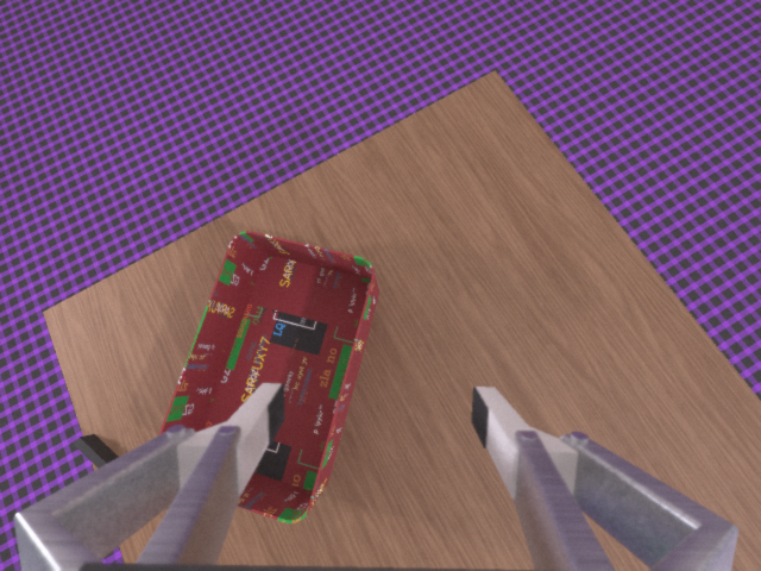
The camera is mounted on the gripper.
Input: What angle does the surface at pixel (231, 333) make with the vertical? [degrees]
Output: 1
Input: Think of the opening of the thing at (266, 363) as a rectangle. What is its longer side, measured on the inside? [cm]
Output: 28
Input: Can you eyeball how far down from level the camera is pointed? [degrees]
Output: 76
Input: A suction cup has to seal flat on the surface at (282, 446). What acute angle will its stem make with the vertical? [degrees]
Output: 0
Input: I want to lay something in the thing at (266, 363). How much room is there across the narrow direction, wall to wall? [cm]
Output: 17
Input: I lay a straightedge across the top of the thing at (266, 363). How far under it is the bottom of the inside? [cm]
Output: 9
